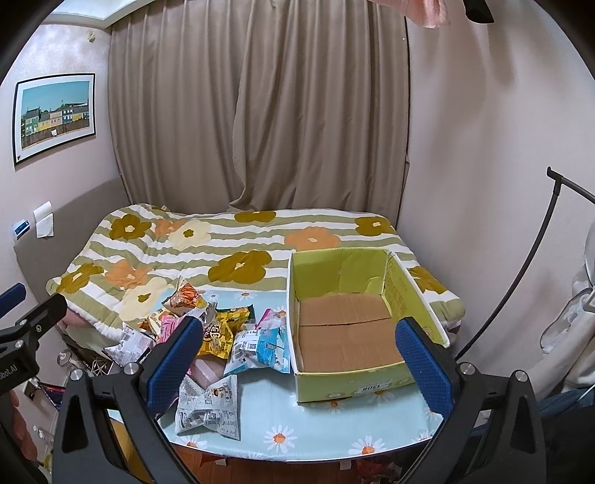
How far back from the lens is the spot at column 419, row 399? Seen from the camera, the spot at column 419, row 399 lies at a depth of 31.6 cm.
What is the distance between the camera and the spot at column 279, row 423? The spot at column 279, row 423 is at a depth of 30.4 cm.
Tell me the distance from the viewpoint to the spot at column 410, row 424. Along the camera's viewing axis, the spot at column 410, row 424 is 27.8 cm out.
Distance from the spot at column 279, row 423 to the spot at column 232, row 231? Straight-line distance, the spot at column 232, row 231 to the spot at column 279, row 423: 111.7 cm.
Quick check: how far is the spot at column 419, row 399 from the spot at column 447, row 113? A straight line from the spot at column 419, row 399 to the spot at column 447, row 113 would be 120.3 cm long.
